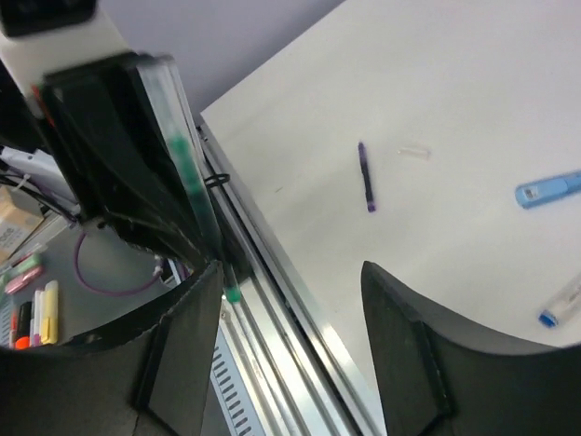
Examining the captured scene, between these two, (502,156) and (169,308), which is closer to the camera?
(169,308)

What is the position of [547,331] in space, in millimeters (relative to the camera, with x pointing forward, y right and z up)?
(352, 254, -112)

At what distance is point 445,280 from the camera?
1.346 ft

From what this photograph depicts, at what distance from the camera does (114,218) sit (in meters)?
0.22

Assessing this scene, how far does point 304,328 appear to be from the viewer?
1.490 feet

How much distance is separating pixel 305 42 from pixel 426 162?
36.3 cm

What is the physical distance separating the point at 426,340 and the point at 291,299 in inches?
16.28

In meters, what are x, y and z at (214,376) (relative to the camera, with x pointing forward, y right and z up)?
(0.475, -0.099, -0.208)

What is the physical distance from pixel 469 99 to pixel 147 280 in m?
0.56

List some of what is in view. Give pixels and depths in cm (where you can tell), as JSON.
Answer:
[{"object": "thin dark purple pen", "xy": [366, 175], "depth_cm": 50.3}, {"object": "light blue tubular cap", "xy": [553, 188], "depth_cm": 39.4}, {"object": "tiny clear cap", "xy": [413, 151]}]

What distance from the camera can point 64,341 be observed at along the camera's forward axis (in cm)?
60.4

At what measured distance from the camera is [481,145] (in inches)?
18.12

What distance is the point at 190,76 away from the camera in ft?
2.32

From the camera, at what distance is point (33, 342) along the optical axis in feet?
2.00

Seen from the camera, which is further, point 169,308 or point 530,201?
point 530,201

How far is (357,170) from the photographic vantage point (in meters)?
0.52

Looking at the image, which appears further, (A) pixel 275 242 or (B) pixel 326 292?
(A) pixel 275 242

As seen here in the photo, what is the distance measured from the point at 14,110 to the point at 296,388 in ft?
1.25
